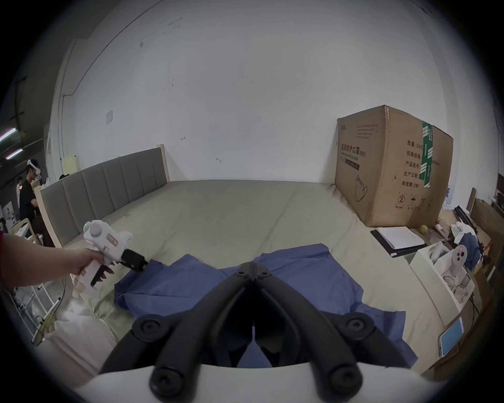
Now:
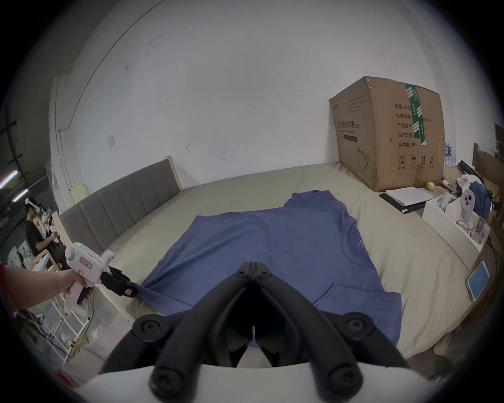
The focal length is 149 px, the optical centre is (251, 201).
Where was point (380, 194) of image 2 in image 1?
[371, 231]
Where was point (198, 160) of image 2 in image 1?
[190, 155]
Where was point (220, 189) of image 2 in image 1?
[206, 190]
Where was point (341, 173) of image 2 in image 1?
[334, 198]
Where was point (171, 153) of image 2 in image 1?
[165, 143]
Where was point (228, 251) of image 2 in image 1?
[200, 269]
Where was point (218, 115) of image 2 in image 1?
[220, 112]
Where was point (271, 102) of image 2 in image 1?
[277, 109]
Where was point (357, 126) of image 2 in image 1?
[362, 154]
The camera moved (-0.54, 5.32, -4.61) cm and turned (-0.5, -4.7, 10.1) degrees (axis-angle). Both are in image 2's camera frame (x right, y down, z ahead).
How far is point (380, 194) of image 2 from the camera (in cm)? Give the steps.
Match in image 1: (371, 231)
Lens distortion: too large to triangulate
Estimated depth ≈ 47.7 cm
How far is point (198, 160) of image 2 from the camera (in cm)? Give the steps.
Match in image 1: (190, 155)
Lens distortion: too large to triangulate
Estimated depth ≈ 130.7 cm
